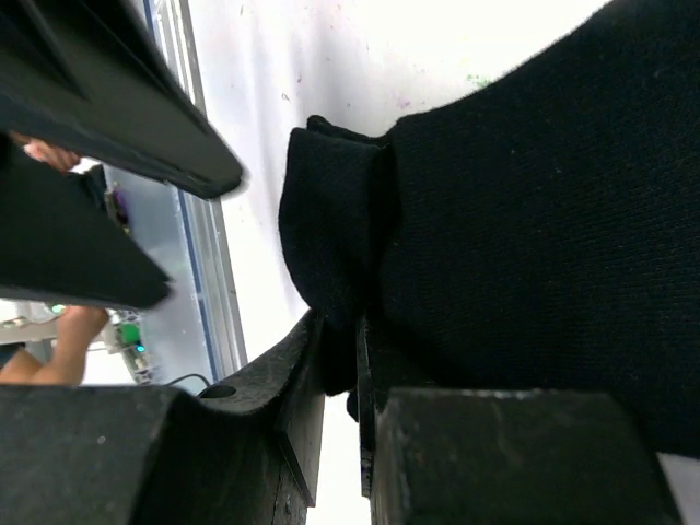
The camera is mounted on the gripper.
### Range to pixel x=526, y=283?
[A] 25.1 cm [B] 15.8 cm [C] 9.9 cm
C

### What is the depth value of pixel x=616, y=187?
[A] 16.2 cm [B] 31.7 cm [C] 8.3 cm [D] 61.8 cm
C

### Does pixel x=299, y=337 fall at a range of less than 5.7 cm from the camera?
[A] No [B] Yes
A

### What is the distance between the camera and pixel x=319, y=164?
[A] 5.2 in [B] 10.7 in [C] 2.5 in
A

